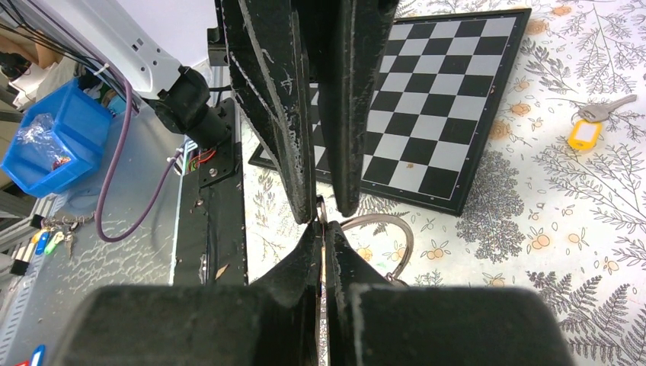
Which way should the gripper move sideways to line up with the yellow tag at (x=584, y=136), left or right?
Answer: right
Tell me: right or left, which direction moves the gripper away from the silver key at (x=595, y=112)?
Answer: left
Does a 0.08 meters forward stroke of the gripper carry the fingertips past the silver key? Reply YES or NO.
Answer: NO
